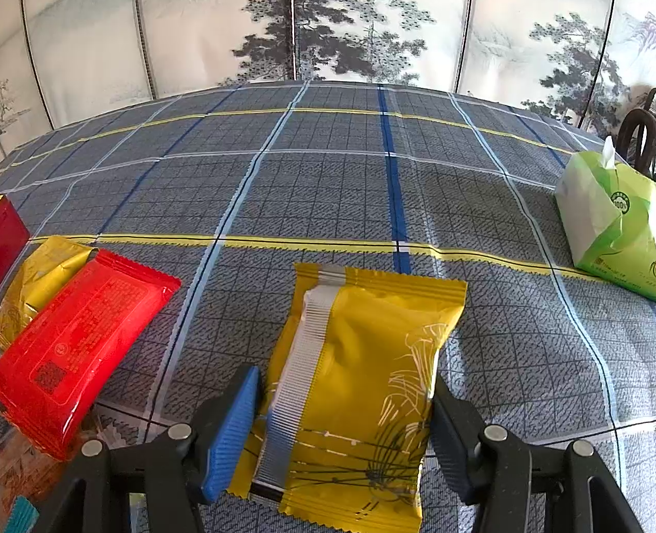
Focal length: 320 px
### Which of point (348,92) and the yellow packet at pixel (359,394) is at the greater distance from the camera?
Point (348,92), I'd say.

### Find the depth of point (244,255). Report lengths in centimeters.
It's 17.1 centimeters away.

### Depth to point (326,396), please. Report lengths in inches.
About 3.9 inches.

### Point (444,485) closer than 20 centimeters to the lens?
yes

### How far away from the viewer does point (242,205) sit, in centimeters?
Roughly 20.2 centimeters from the viewpoint.

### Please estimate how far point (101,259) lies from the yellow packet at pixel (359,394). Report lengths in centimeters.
~15.4 centimeters

